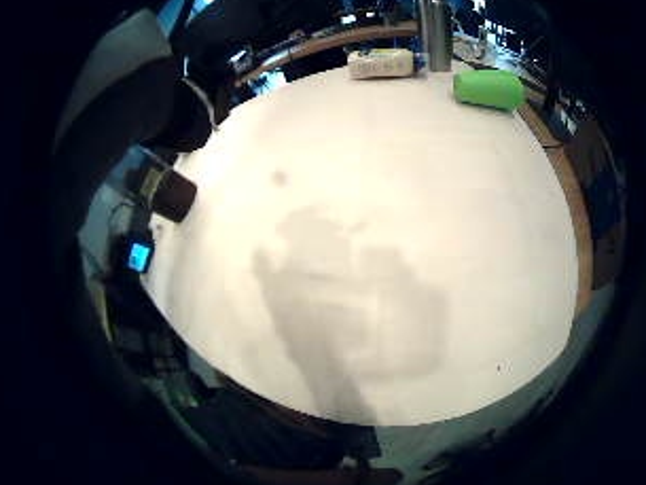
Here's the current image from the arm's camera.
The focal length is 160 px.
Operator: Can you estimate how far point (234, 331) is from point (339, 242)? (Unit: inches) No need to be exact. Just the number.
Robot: 7
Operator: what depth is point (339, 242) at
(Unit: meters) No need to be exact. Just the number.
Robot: 0.17
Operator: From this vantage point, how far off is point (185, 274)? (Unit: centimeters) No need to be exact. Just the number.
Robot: 25
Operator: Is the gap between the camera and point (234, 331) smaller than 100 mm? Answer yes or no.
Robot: no
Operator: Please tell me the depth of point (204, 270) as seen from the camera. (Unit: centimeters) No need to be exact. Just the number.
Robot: 23
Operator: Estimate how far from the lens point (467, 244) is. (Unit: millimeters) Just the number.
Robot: 125
